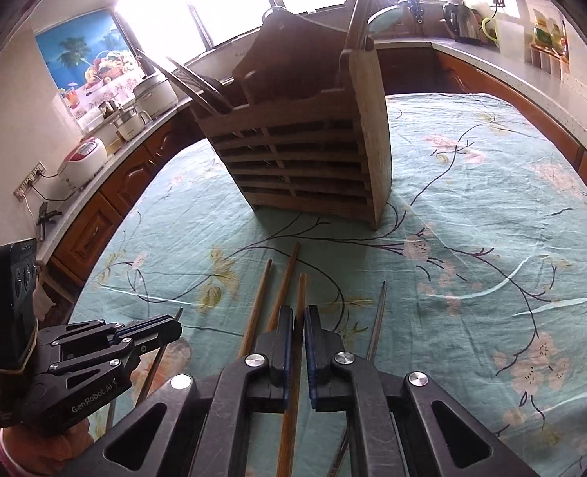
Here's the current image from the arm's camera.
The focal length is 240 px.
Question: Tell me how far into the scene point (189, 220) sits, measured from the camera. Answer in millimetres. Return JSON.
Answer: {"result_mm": 285}

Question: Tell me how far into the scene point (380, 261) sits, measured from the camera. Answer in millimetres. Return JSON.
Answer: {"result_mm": 162}

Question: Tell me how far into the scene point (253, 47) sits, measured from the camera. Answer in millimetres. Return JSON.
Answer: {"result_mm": 158}

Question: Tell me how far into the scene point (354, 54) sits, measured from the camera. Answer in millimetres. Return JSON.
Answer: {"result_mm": 97}

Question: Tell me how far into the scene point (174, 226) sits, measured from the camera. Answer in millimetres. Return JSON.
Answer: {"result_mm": 289}

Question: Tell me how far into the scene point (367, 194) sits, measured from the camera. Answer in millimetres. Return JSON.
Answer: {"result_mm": 159}

